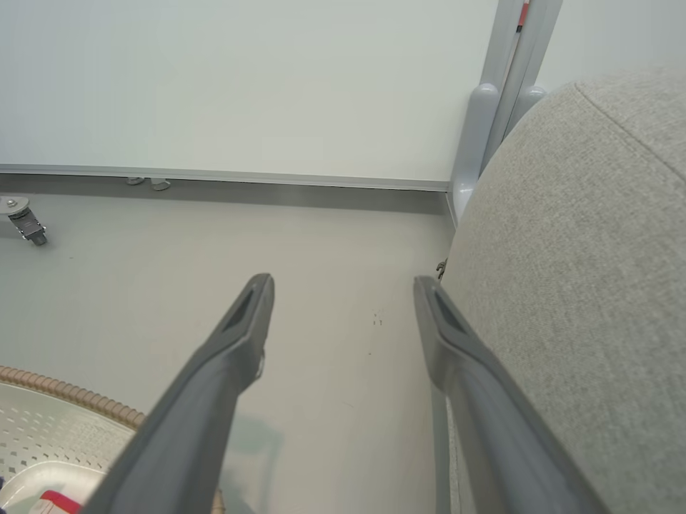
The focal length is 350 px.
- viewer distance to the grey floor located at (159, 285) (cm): 51.9
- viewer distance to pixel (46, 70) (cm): 51.3
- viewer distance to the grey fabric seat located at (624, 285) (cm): 12.6
